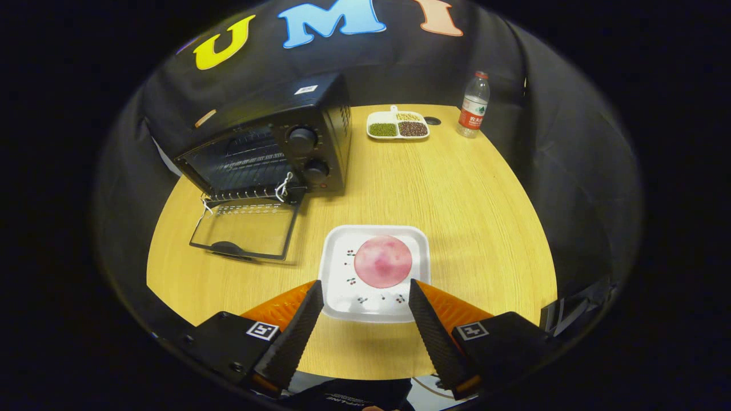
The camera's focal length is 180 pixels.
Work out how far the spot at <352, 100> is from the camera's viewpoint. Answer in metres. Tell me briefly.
From where the picture was taken, the spot at <352, 100> is about 0.55m away.
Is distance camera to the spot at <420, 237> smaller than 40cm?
Yes
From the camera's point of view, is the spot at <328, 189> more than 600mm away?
No
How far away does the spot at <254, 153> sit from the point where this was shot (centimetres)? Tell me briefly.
The spot at <254, 153> sits 36cm from the camera.
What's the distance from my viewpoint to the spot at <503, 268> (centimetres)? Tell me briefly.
Seen from the camera, the spot at <503, 268> lies at a depth of 21cm.
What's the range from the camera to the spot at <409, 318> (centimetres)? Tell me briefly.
The spot at <409, 318> is at a depth of 18cm.
